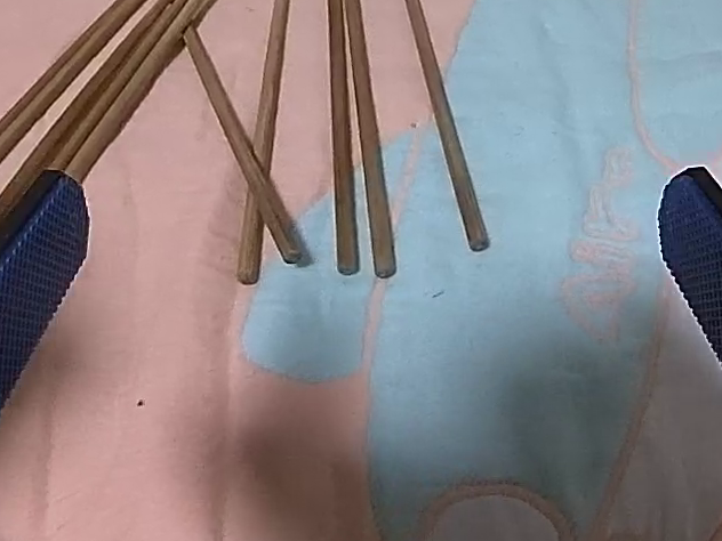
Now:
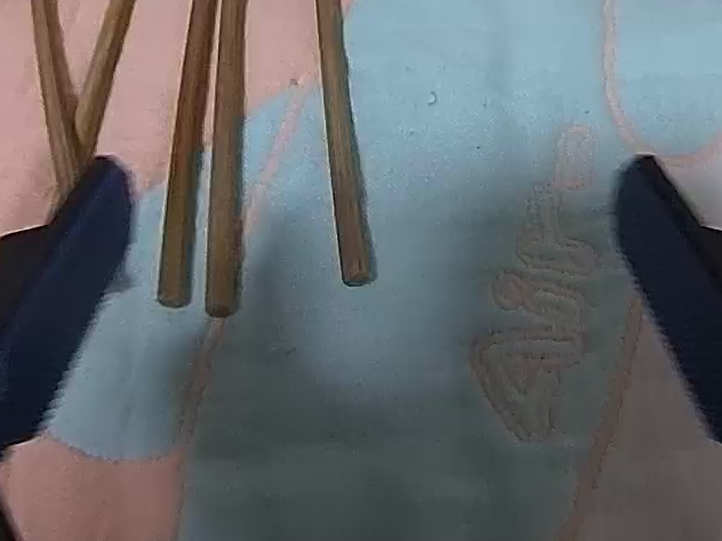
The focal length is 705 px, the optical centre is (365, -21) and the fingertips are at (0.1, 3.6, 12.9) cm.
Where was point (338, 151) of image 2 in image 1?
[455, 167]
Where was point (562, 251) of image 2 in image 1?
[613, 227]
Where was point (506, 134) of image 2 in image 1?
[571, 153]
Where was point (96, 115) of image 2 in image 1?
[268, 150]
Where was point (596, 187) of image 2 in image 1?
[634, 186]
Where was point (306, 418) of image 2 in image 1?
[454, 340]
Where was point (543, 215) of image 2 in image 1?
[598, 203]
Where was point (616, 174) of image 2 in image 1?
[654, 181]
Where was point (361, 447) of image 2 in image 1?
[494, 357]
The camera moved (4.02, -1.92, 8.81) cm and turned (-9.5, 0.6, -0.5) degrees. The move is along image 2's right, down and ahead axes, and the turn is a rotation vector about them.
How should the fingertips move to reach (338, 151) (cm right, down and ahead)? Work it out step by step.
Match in image 1: (455, 167)
Lens distortion: small
Corrected for the turn = (455, 167) rotated by (9.5, -0.6, 0.5) degrees = (444, 47)
Parallax in x = 444 − 338 = 106 px
Pixels from centre = 444 − 365 = 79 px
Depth = (focal length × move right − pixels from centre × move ahead) / parallax = (705 × 4.02 − 79 × 8.81) / 106 = (2834.1 − 695.99) / 106 = 2138.11 / 106 = 20.2 cm
Right of the camera = (x − centre x) × depth / focal length = (338 − 365) × 20.2 / 705 = -0.8 cm
Down from the camera = (y − centre y) × depth / focal length = (151 − (-21)) × 20.2 / 705 = 4.9 cm
From the fingertips = (right, down, depth) − fingertips = (-0.8, 4.9, 20.2) − (0.1, 3.6, 12.9) = (-0.9, 1.3, 7.3) cm
Between the fingers? no
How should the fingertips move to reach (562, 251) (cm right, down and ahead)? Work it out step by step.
Match in image 1: (613, 227)
Lens distortion: large, but it has little effect on this depth
Corrected for the turn = (613, 227) rotated by (9.5, -0.6, 0.5) degrees = (593, 103)
Parallax in y = 103 − 251 = -148 px
Pixels from centre = 103 − (-21) = 124 px
Depth = (focal length × move down − pixels from centre × move ahead) / parallax = (705 × (-1.92) − 124 × 8.81) / (-148) = (-1353.6 − 1092.44) / (-148) = -2446.04 / (-148) = 16.5 cm
Right of the camera ≈ 5.0 cm
Down from the camera ≈ 6.9 cm
From the fingertips = (right, down, depth) − fingertips = (5.0, 6.9, 16.5) − (0.1, 3.6, 12.9) = (4.9, 3.3, 3.6) cm
Between the fingers? no
